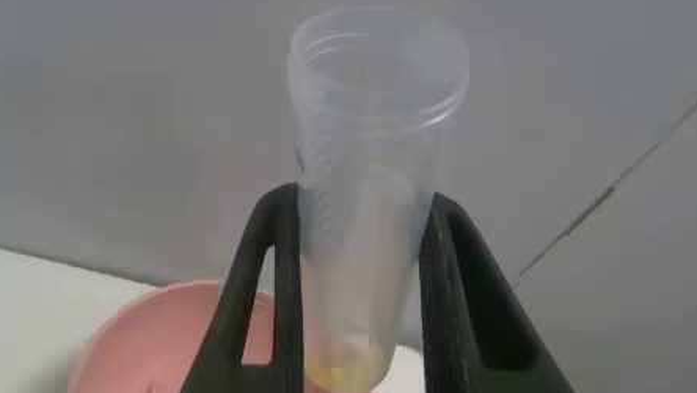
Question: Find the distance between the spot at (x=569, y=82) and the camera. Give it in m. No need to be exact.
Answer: 0.27 metres.

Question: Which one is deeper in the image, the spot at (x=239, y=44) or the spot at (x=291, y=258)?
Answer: The spot at (x=239, y=44).

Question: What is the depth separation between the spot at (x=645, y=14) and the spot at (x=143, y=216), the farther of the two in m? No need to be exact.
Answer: 0.05 metres.

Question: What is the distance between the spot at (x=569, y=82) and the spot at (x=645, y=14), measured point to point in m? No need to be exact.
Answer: 0.04 metres.

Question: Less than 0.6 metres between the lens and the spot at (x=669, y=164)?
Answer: Yes.

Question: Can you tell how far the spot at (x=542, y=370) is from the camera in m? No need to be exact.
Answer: 0.08 metres.

